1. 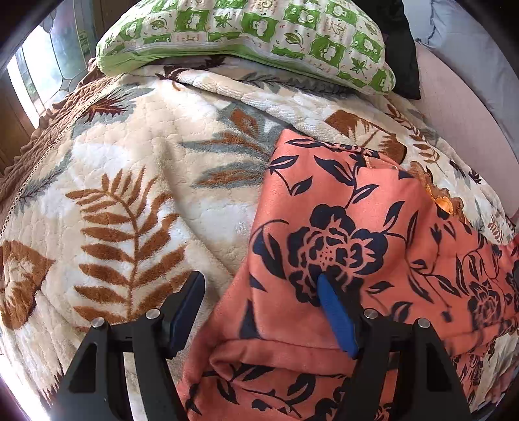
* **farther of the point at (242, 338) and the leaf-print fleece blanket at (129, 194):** The leaf-print fleece blanket at (129, 194)
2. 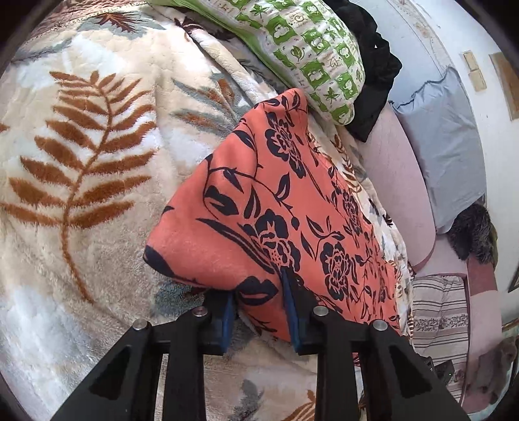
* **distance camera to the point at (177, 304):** 10.7 centimetres
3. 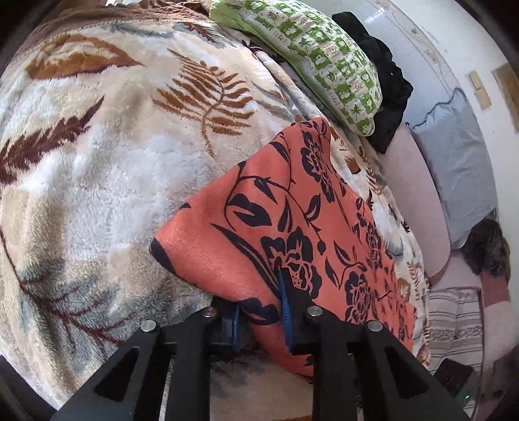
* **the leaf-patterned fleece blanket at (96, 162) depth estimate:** 8.6 centimetres
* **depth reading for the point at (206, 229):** 9.4 centimetres
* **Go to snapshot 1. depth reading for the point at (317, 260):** 12.5 centimetres
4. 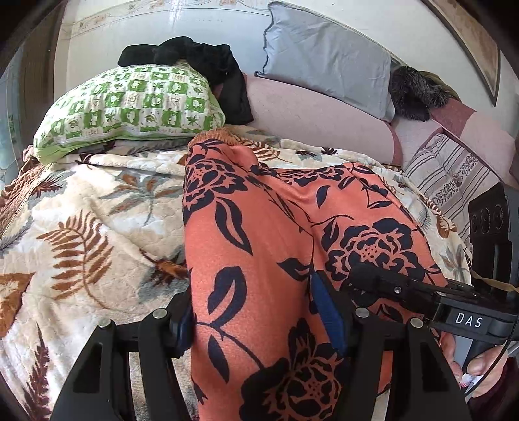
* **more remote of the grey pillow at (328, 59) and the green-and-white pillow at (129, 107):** The grey pillow
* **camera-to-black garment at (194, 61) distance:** 41.1 centimetres
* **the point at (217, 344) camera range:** 6.8 centimetres
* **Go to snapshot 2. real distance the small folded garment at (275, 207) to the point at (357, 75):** 31.6 centimetres
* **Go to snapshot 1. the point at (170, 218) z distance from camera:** 13.4 centimetres
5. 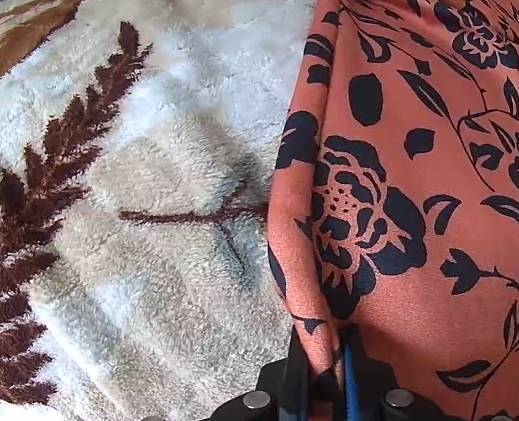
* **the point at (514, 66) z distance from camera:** 22.8 centimetres
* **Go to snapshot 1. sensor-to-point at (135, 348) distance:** 5.3 centimetres
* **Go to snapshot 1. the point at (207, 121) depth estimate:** 18.3 centimetres
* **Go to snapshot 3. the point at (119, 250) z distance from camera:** 8.4 centimetres
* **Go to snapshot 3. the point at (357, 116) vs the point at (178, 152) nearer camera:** The point at (178, 152)
